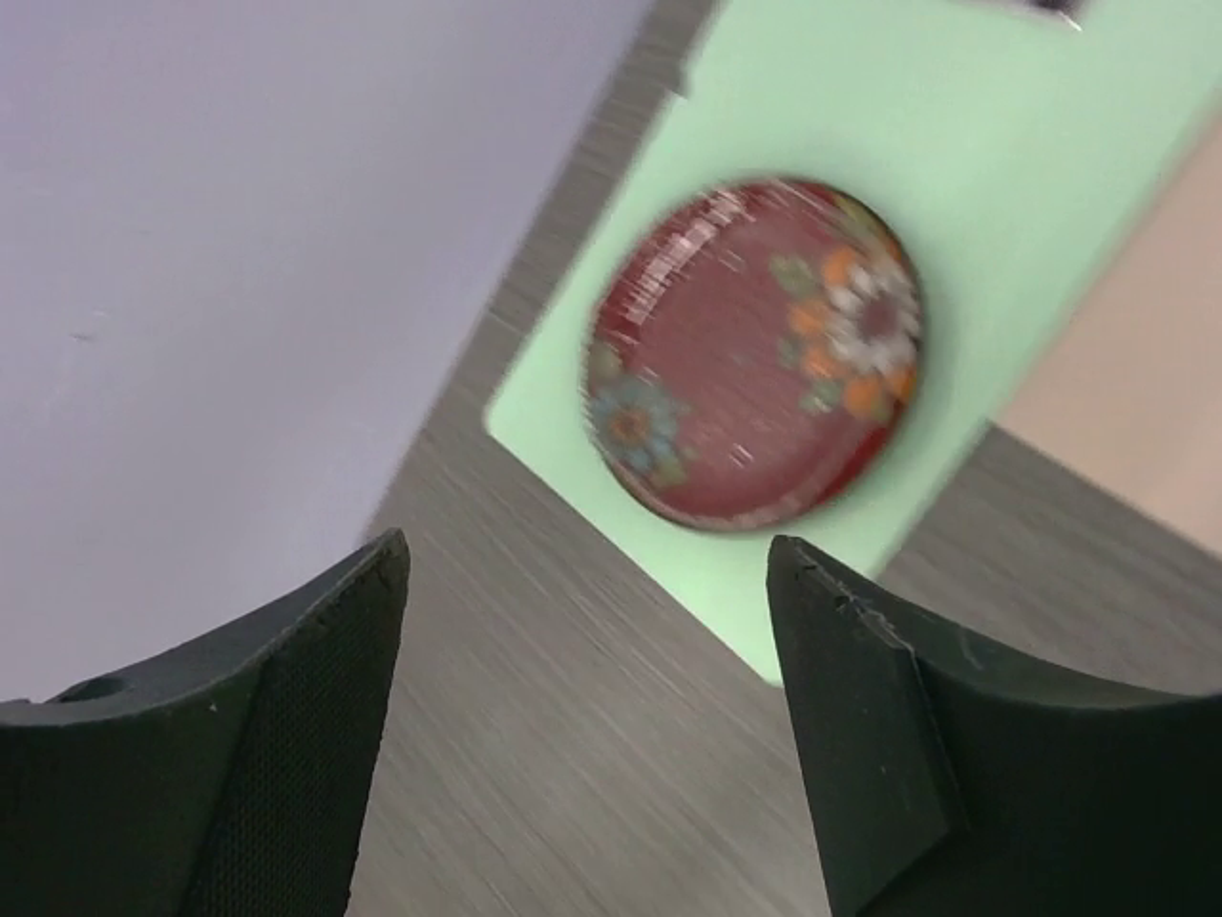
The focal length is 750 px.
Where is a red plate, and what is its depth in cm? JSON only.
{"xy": [753, 352], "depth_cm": 33.6}
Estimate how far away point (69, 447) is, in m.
0.35
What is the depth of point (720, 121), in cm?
37.5
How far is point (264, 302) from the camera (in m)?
0.37
